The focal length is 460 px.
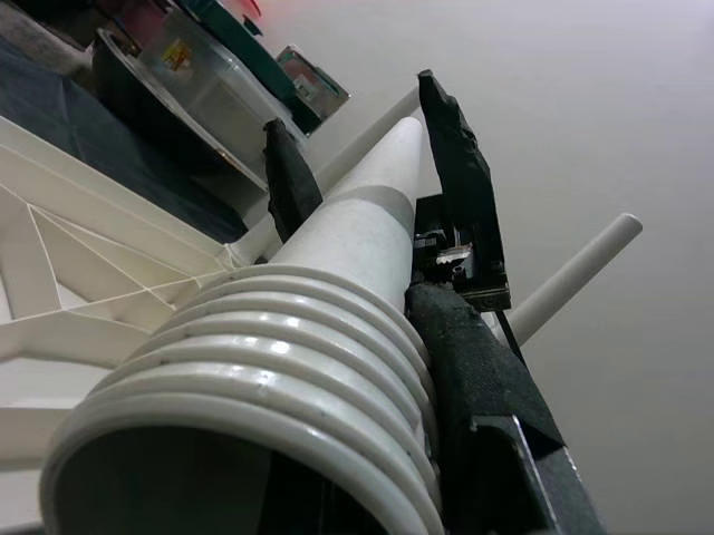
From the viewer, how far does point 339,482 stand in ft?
0.211

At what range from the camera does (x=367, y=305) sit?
0.070 meters

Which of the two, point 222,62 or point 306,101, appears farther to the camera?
point 306,101

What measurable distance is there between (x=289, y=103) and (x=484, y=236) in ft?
2.431

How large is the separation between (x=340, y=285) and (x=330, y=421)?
2.1 centimetres

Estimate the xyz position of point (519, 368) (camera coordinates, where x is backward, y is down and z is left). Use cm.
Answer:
(-7.2, 1.6, -2.5)

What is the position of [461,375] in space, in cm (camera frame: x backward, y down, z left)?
(-6.8, 1.6, -1.5)

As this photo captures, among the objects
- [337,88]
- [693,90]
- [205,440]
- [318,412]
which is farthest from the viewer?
[337,88]

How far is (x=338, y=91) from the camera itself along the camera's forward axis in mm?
853

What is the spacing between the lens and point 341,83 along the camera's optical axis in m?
0.870

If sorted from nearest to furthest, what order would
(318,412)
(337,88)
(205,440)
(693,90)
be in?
(318,412) → (205,440) → (693,90) → (337,88)

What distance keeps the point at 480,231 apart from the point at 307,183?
68mm

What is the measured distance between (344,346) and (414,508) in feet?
0.086

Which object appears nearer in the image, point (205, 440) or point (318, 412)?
point (318, 412)

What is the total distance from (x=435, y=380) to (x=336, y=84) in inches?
34.12

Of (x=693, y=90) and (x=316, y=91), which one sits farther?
(x=316, y=91)

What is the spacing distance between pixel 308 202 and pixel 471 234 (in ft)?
0.209

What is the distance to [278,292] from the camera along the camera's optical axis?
0.240ft

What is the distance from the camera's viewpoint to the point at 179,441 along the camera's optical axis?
0.281 ft

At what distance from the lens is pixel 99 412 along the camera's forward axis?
0.070 m

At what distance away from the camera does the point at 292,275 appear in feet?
0.246

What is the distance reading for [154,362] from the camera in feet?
0.244

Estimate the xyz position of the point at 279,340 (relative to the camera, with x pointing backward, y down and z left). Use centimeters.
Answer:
(-7.4, 1.2, 1.3)
